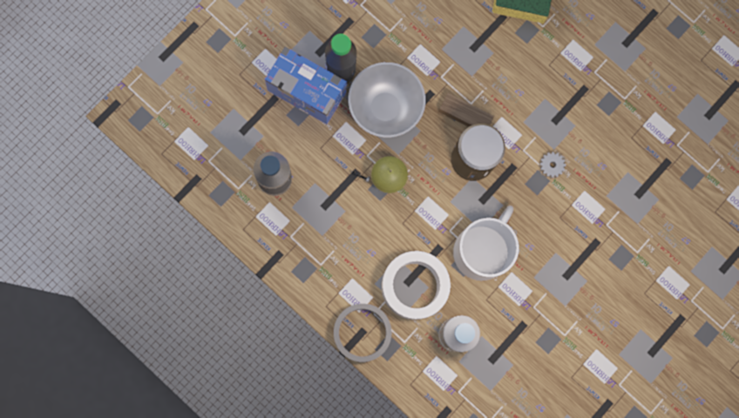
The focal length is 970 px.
- I'd like to know the distance between the spot at (624, 51) and the can near (477, 151).
- 0.35 meters
- I'd like to know the distance between the bottle near (459, 333) and the mug near (486, 247).
- 0.19 meters
- I'd like to know the distance between the spot at (417, 294) and the spot at (354, 110).
- 0.32 meters
- I'd like to know the distance between the spot at (460, 269) and the spot at (555, 246).
- 0.17 meters
- I'd like to know the distance between the spot at (660, 255) and the spot at (394, 301).
- 0.45 meters
- I'm checking: the mug near (486, 247) further than 2 meters from the camera?
- nope
- Need depth of the bottle near (459, 333) from the camera.
- 1.47 meters
- Can you tell how far the spot at (354, 110) is from the camera?
- 1.60 meters
